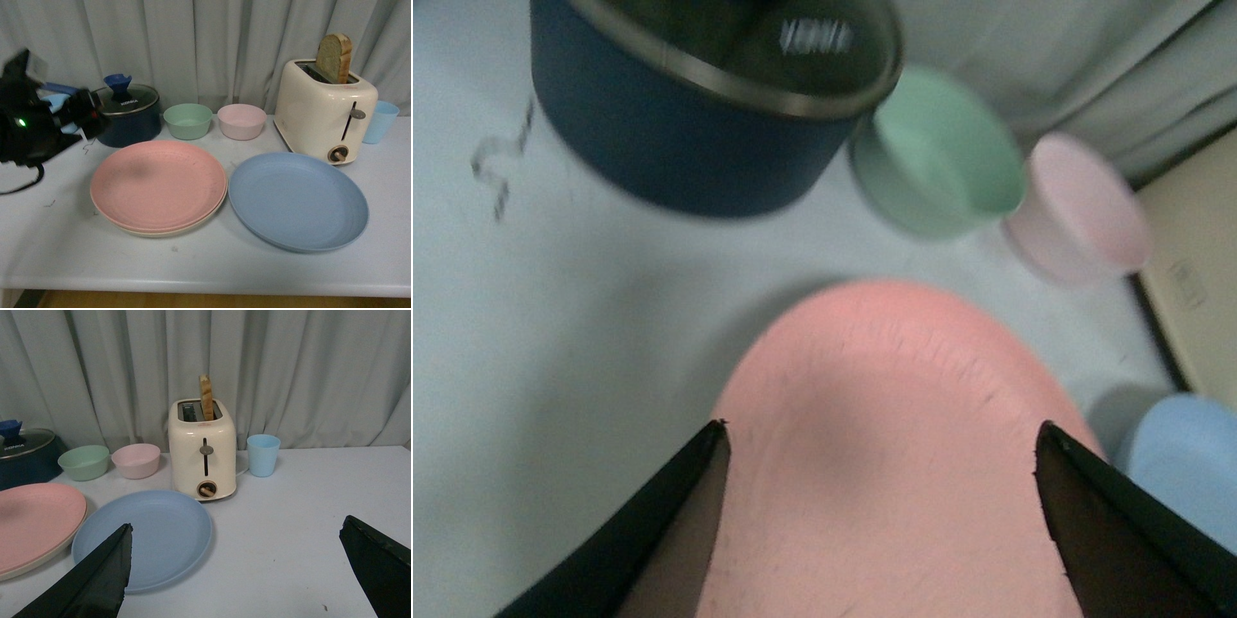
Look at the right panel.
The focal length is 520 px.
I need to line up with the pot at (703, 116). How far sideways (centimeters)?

Left 5.4 centimeters

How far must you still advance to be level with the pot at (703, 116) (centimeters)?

Approx. 12.6 centimeters

